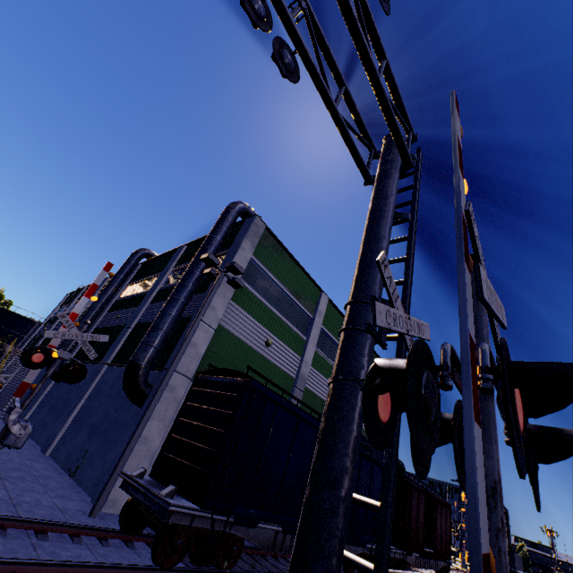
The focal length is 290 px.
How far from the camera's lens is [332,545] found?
242 cm

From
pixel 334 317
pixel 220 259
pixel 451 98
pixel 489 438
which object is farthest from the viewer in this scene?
pixel 334 317

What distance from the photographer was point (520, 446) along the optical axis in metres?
1.55

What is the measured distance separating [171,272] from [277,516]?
16884mm

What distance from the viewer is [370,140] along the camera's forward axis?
6.02m

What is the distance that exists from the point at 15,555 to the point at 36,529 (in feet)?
4.42

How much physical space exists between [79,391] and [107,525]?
1160 centimetres

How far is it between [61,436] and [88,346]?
8771mm

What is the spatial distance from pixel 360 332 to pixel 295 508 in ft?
30.5

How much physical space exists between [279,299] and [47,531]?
13.8 meters

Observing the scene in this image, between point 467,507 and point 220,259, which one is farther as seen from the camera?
point 220,259

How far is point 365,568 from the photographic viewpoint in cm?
261

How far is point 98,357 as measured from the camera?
19219 mm

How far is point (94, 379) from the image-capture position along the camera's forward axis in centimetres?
1677

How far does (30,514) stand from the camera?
7488 mm

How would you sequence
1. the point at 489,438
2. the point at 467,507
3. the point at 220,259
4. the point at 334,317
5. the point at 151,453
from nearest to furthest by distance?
the point at 467,507
the point at 489,438
the point at 151,453
the point at 220,259
the point at 334,317

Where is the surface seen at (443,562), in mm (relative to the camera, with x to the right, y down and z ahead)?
(11252, 19778, 20516)

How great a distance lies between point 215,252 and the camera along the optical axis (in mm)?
15852

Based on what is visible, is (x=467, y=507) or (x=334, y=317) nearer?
(x=467, y=507)

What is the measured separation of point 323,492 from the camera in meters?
2.62

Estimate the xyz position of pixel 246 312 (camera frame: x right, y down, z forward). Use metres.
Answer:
(-2.23, 1.48, 16.03)

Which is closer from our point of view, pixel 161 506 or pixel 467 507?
pixel 467 507

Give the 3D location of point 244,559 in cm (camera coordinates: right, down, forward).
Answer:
(-148, 967, 1016)
